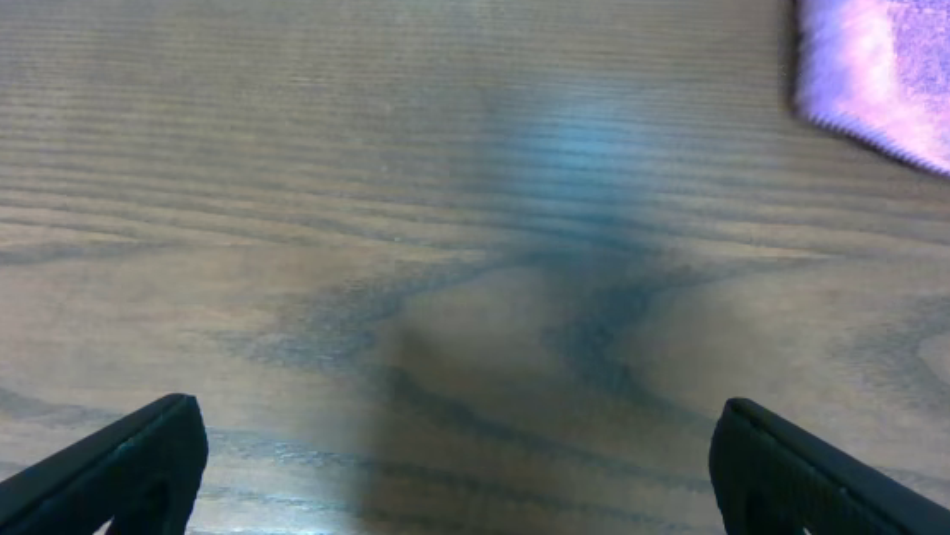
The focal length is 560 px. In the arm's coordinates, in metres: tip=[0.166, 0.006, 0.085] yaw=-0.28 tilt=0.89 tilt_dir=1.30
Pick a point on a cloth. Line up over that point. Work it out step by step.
Cloth: at (911, 23)
Going straight down, the gripper lands at: (454, 454)
Gap right in the image ≈ 0.209 m
Gap up in the image ≈ 0.183 m
Image right, in the arm's axes = (cos(yaw), sin(yaw)) = (cos(-0.28), sin(-0.28)) = (0.961, -0.276)
Image up, in the arm's axes = (-sin(yaw), cos(yaw)) = (0.276, 0.961)
Move = gap right · image right + gap up · image up = 0.209 · (0.961, -0.276) + 0.183 · (0.276, 0.961) = (0.251, 0.118) m
Target = tip + move = (0.166, 0.006) + (0.251, 0.118) = (0.417, 0.124) m
Distance to move = √(0.251² + 0.118²) = 0.277 m
Lined up already (within 0.02 m)? 0.277 ≥ 0.02, so no
